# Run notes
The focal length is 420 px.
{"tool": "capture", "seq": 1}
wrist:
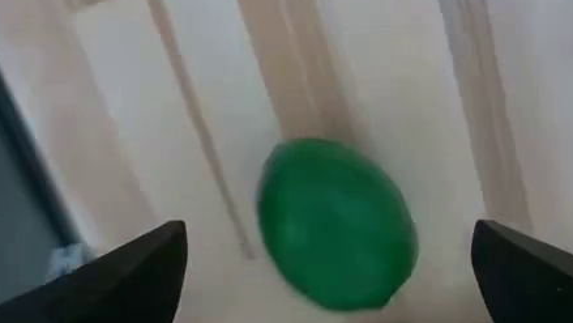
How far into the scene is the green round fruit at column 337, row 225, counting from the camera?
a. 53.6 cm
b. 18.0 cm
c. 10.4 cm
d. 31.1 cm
b
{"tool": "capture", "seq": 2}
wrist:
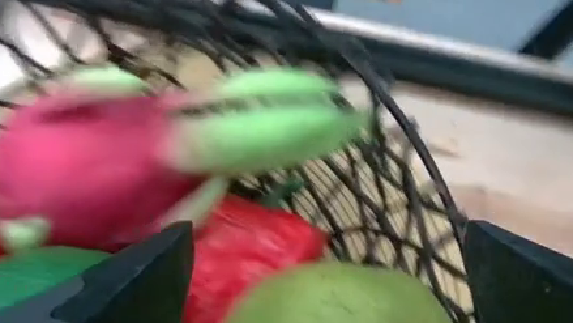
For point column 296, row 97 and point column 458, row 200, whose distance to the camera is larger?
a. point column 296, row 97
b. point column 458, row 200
b
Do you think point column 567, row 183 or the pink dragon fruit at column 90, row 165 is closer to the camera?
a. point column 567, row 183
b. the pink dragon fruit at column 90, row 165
b
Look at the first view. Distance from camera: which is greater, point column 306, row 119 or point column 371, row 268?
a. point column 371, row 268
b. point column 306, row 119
b
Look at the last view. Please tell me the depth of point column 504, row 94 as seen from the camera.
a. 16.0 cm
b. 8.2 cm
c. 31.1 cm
c
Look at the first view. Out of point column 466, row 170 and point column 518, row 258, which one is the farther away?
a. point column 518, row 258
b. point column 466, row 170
b
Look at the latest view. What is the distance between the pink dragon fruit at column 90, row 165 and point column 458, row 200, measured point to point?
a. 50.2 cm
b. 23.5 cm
b
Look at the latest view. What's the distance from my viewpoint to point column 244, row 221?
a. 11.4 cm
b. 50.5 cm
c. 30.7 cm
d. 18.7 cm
d
